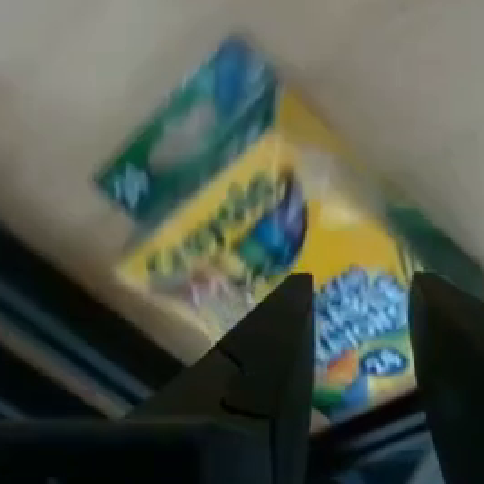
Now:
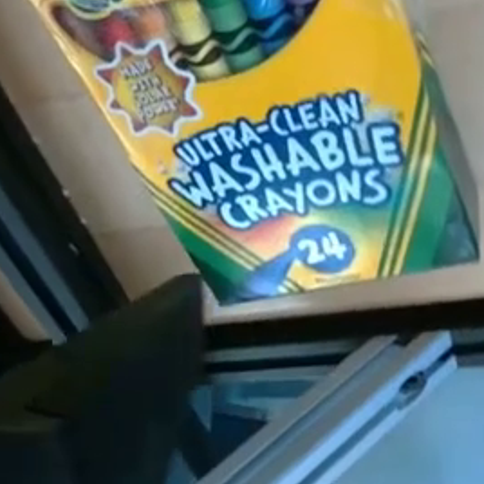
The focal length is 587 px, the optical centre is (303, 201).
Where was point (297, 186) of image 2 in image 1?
[346, 332]
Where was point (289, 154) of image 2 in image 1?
[331, 315]
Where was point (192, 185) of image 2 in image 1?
hidden
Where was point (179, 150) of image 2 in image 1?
hidden
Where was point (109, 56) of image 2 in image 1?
[191, 299]
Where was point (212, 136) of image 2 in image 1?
hidden
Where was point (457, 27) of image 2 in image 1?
[414, 175]
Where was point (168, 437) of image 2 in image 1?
on the gripper
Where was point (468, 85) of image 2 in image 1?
[442, 205]
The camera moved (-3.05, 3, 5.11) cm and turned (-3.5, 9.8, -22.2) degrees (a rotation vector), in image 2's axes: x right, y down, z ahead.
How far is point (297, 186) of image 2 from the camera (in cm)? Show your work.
Match in image 1: (346, 332)
Lens distortion: small
Corrected for the turn = (346, 332) rotated by (3.5, -9.8, 22.2) degrees = (202, 284)
Shift in y = 284 − 186 = 98 px
Pixels from centre = 284 − 201 = 83 px
Depth = (focal length × move down − pixels from centre × move ahead) / shift = (587 × 3 − 83 × 5.11) / 98 = (1761 − 424.13) / 98 = 1336.87 / 98 = 13.6 cm
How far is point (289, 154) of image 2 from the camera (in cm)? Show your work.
Match in image 1: (331, 315)
Lens distortion: small
Corrected for the turn = (331, 315) rotated by (3.5, -9.8, 22.2) degrees = (194, 263)
Shift in y = 263 − 154 = 109 px
Pixels from centre = 263 − 201 = 62 px
Depth = (focal length × move down − pixels from centre × move ahead) / shift = (587 × 3 − 62 × 5.11) / 109 = (1761 − 316.82) / 109 = 1444.18 / 109 = 13.2 cm
